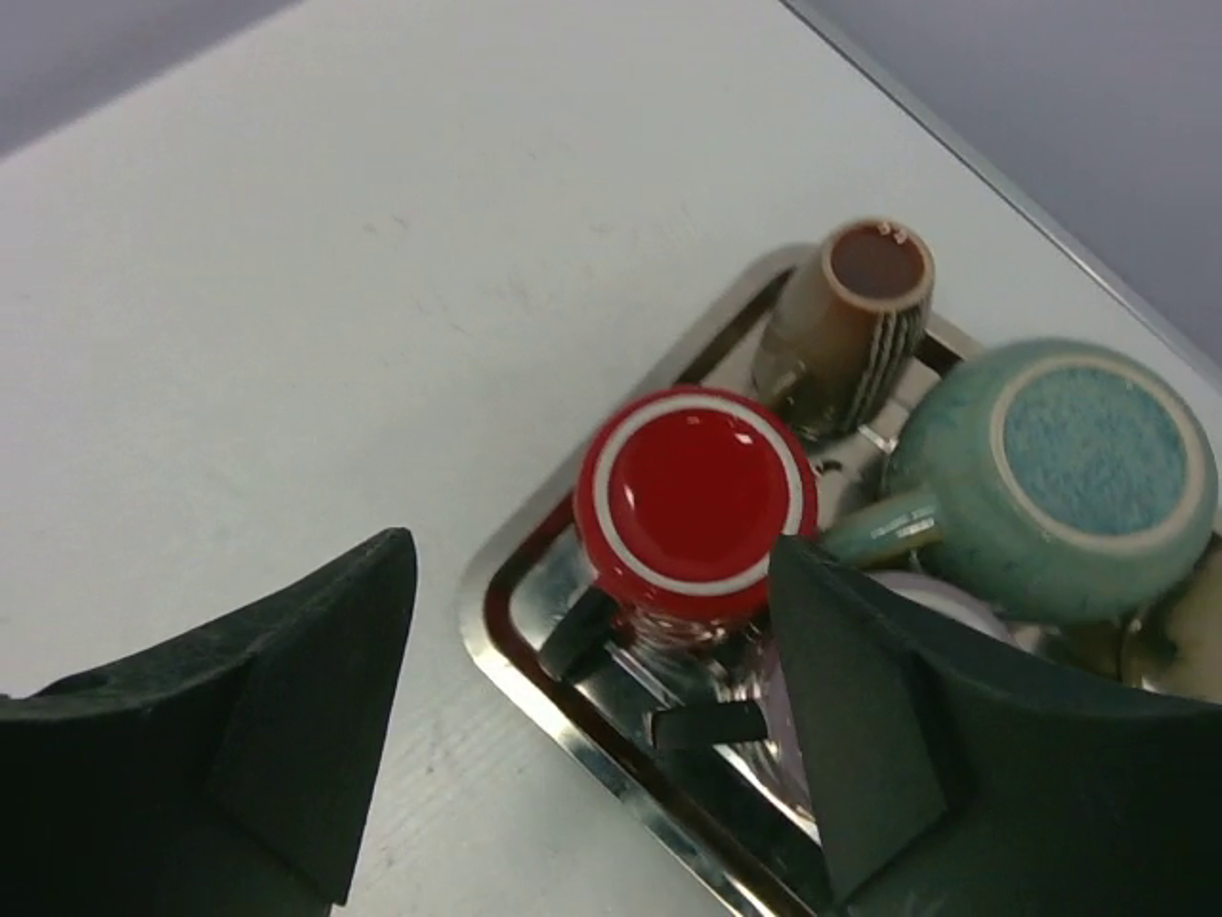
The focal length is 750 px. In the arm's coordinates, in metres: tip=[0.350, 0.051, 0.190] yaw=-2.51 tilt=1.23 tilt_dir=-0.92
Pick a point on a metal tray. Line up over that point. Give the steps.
Metal tray: at (707, 803)
Going straight down, the gripper lands at: (624, 652)
Offset right in the image ≈ 0.031 m
Offset up in the image ≈ -0.059 m
Image right, in the arm's axes = (cos(yaw), sin(yaw)) = (cos(-2.51), sin(-2.51)) = (-0.807, -0.590)
Image up, in the arm's axes = (-sin(yaw), cos(yaw)) = (0.590, -0.807)
Move = offset right × image right + offset up × image up = 0.031 × (-0.807, -0.590) + (-0.059) × (0.590, -0.807) = (-0.060, 0.029) m
Target = tip + move = (0.350, 0.051) + (-0.060, 0.029) = (0.290, 0.080) m
Length of the move = √((-0.060)² + 0.029²) = 0.067 m
Lined up to begin with (within 0.02 m)? 0.067 ≥ 0.02, so no
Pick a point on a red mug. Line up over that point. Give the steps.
Red mug: at (694, 478)
Going straight down, the gripper lands at: (624, 652)
Offset right in the image ≈ 0.026 m
Offset up in the image ≈ 0.047 m
Image right, in the arm's axes = (cos(yaw), sin(yaw)) = (cos(-2.51), sin(-2.51)) = (-0.807, -0.590)
Image up, in the arm's axes = (-sin(yaw), cos(yaw)) = (0.590, -0.807)
Move = offset right × image right + offset up × image up = 0.026 × (-0.807, -0.590) + 0.047 × (0.590, -0.807) = (0.007, -0.053) m
Target = tip + move = (0.350, 0.051) + (0.007, -0.053) = (0.357, -0.002) m
Length of the move = √(0.007² + (-0.053)²) = 0.053 m
Lined up to begin with (within 0.02 m)? 0.053 ≥ 0.02, so no
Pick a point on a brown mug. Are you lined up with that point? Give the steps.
Brown mug: at (846, 325)
Going straight down, the gripper lands at: (624, 652)
Offset right in the image ≈ 0.086 m
Offset up in the image ≈ 0.108 m
Image right, in the arm's axes = (cos(yaw), sin(yaw)) = (cos(-2.51), sin(-2.51)) = (-0.807, -0.590)
Image up, in the arm's axes = (-sin(yaw), cos(yaw)) = (0.590, -0.807)
Move = offset right × image right + offset up × image up = 0.086 × (-0.807, -0.590) + 0.108 × (0.590, -0.807) = (-0.006, -0.138) m
Target = tip + move = (0.350, 0.051) + (-0.006, -0.138) = (0.344, -0.087) m
Length of the move = √((-0.006)² + (-0.138)²) = 0.138 m
Lined up (within 0.02 m)? 0.138 ≥ 0.02, so no
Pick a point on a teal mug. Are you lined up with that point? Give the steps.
Teal mug: at (1051, 478)
Going straight down, the gripper lands at: (624, 652)
Offset right in the image ≈ 0.147 m
Offset up in the image ≈ 0.046 m
Image right, in the arm's axes = (cos(yaw), sin(yaw)) = (cos(-2.51), sin(-2.51)) = (-0.807, -0.590)
Image up, in the arm's axes = (-sin(yaw), cos(yaw)) = (0.590, -0.807)
Move = offset right × image right + offset up × image up = 0.147 × (-0.807, -0.590) + 0.046 × (0.590, -0.807) = (-0.091, -0.124) m
Target = tip + move = (0.350, 0.051) + (-0.091, -0.124) = (0.259, -0.073) m
Length of the move = √((-0.091)² + (-0.124)²) = 0.154 m
Lined up (within 0.02 m)? 0.154 ≥ 0.02, so no
